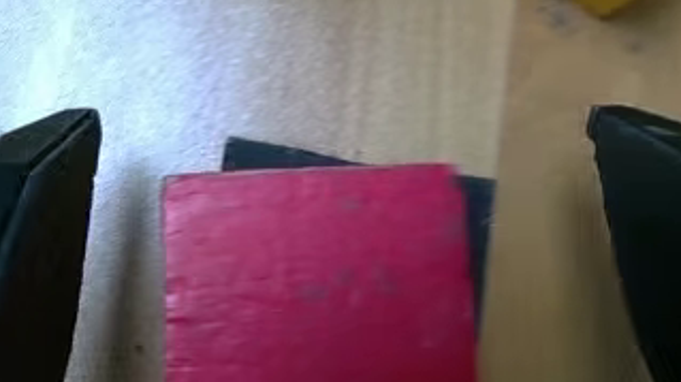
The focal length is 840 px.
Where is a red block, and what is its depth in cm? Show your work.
Position in the image: (319, 289)
Edges: (166, 323), (471, 312)
Apparent size = sqrt((471 - 166)^2 + (323 - 312)^2) = 305 px
Physical size ≈ 3.9 cm
Depth = focal length * physical size / apparent size = 840 * 3.9 / 305 = 10.7 cm
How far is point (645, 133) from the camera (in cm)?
10.7
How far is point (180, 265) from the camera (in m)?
0.11
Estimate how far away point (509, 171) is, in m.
0.15
